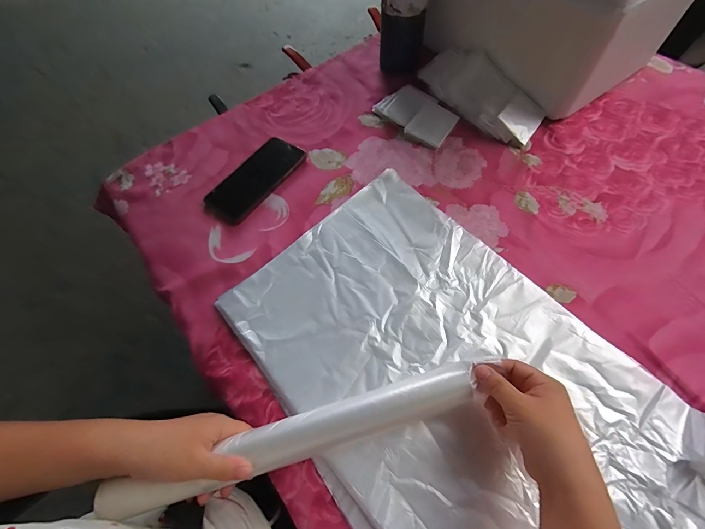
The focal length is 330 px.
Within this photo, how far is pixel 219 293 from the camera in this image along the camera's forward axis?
1.417 feet

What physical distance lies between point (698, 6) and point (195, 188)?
142.3 centimetres

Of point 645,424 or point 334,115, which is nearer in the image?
point 645,424

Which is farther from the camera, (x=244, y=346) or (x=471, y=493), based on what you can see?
(x=244, y=346)

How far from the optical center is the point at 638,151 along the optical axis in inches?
20.04

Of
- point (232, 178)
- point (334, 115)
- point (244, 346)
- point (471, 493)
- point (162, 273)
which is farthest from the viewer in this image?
point (334, 115)

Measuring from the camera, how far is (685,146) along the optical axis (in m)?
0.51

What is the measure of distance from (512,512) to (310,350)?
24.8 cm

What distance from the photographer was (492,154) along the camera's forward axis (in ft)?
1.71

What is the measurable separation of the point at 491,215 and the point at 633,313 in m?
0.20

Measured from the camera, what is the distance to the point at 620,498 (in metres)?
0.30

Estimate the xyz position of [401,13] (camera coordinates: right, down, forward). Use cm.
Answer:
(8.1, -41.5, 54.6)

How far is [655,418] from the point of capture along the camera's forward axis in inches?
13.06

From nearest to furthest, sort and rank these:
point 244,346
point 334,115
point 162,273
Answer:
1. point 244,346
2. point 162,273
3. point 334,115

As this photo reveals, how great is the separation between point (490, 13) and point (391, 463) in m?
0.66

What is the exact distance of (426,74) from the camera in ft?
1.91

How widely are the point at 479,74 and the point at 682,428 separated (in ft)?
1.76

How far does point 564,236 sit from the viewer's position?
45.0 centimetres

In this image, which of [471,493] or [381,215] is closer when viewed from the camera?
[471,493]

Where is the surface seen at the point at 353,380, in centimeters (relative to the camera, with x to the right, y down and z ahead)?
(0.0, 12.8, 36.6)

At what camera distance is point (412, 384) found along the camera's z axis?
330 millimetres

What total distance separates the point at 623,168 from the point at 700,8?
92.4cm

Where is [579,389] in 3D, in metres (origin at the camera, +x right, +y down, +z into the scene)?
(0.240, 0.132, 0.349)
